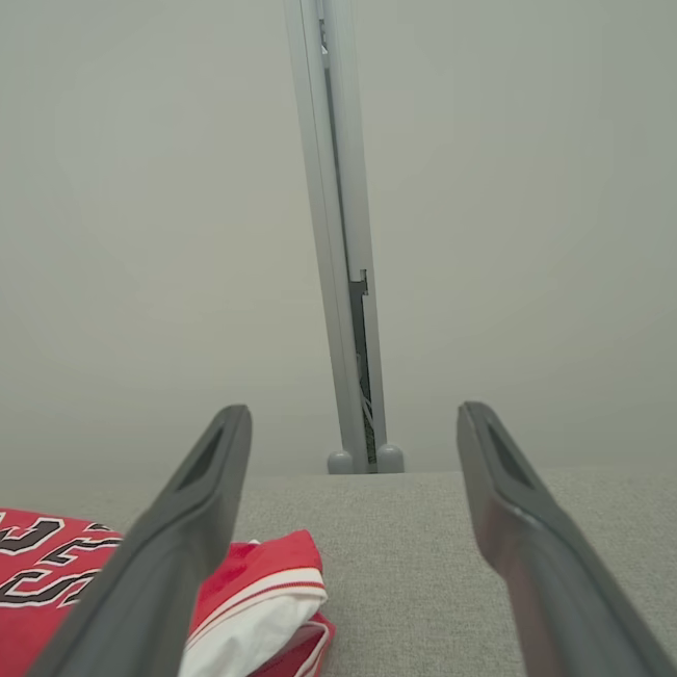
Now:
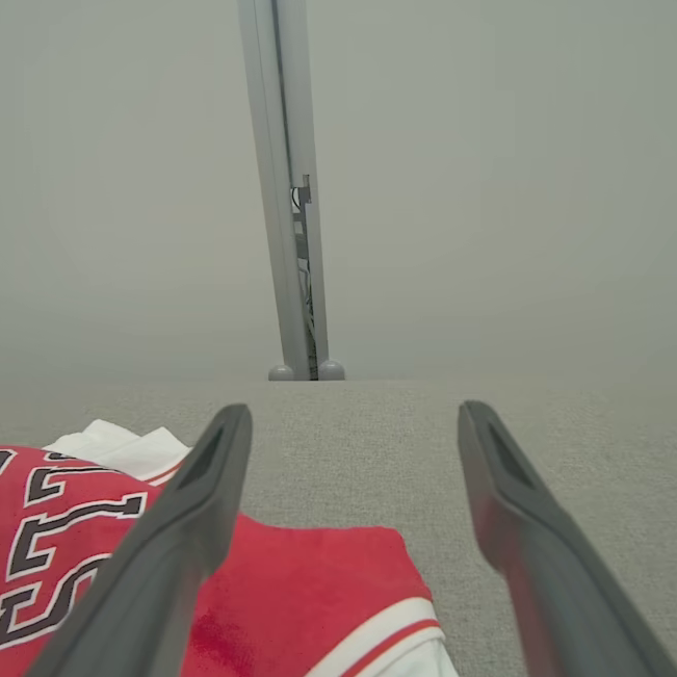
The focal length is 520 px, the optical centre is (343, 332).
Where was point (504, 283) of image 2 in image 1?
[564, 364]
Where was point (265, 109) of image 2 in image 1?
[323, 212]
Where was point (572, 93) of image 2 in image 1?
[618, 180]
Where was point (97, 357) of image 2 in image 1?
[159, 450]
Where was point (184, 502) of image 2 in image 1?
on the gripper
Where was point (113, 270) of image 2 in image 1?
[178, 366]
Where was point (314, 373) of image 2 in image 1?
[372, 461]
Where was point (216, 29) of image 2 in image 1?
[277, 143]
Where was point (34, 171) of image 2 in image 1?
[107, 276]
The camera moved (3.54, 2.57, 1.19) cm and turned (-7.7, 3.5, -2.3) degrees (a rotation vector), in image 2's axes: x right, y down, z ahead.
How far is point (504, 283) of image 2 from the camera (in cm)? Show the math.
Match in image 1: (564, 364)
Lens distortion: small
Corrected for the turn = (564, 364) rotated by (7.7, -3.5, 2.3) degrees = (527, 302)
Shift in x = 527 - 504 = 23 px
Pixels from centre = 527 - 343 = 184 px
Depth = (focal length * move right - pixels from centre * move ahead) / shift = (520 * 3.54 - 184 * 1.19) / 23 = (1840.8 - 218.96) / 23 = 1621.84 / 23 = 70.5 cm
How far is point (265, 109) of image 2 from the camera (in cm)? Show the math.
Match in image 1: (323, 212)
Lens distortion: small
Corrected for the turn = (323, 212) rotated by (7.7, -3.5, 2.3) degrees = (296, 133)
Shift in x = 296 - 265 = 31 px
Pixels from centre = 296 - 343 = -47 px
Depth = (focal length * move right - pixels from centre * move ahead) / shift = (520 * 3.54 - (-47) * 1.19) / 31 = (1840.8 - (-55.93)) / 31 = 1896.73 / 31 = 61.2 cm
